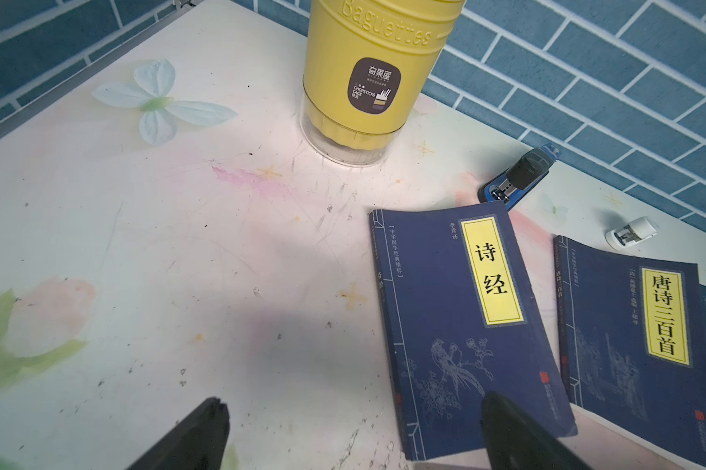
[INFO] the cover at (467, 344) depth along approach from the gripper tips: 3.8 inches
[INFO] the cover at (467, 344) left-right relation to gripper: right
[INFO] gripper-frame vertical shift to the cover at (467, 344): down: 2.9 inches
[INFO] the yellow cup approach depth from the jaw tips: 6.3 inches
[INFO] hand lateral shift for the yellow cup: right: 0.6 inches
